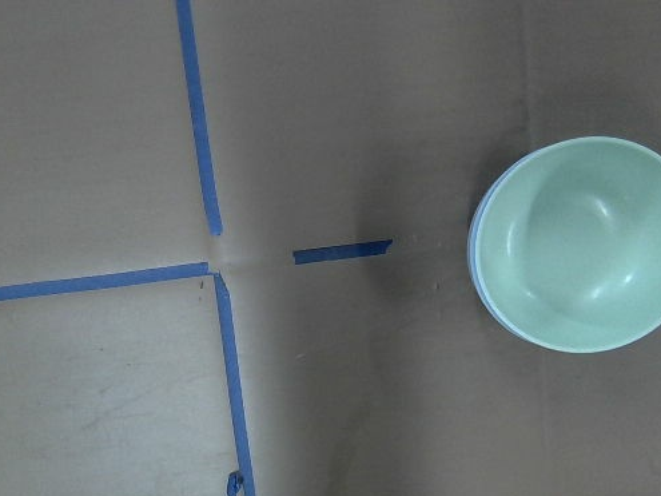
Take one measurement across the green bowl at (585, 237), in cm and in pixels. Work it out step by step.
True size: about 14.0 cm
Edges: (539, 150), (634, 340)
Size in pixels = sqrt((634 - 539)^2 + (340 - 150)^2) = 212 px
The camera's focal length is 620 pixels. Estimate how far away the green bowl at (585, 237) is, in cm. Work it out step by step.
Distance from the camera = focal length * true size / size in pixels = 620 * 14.0 / 212 = 40.9 cm
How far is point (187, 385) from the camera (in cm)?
47.3
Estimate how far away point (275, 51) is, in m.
0.44
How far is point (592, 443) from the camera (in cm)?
48.6
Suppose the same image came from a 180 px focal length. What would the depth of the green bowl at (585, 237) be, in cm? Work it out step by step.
Distance from the camera = focal length * true size / size in pixels = 180 * 14.0 / 212 = 11.9 cm
